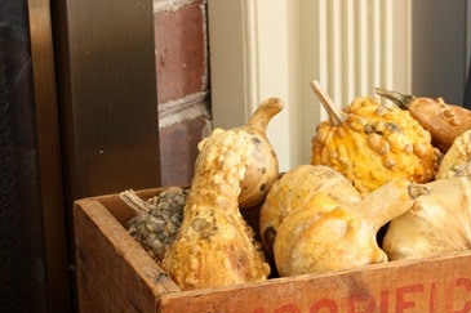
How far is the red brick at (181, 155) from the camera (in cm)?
171.2
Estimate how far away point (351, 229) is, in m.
1.356
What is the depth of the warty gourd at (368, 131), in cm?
145.5
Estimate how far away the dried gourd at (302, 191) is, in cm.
141.2
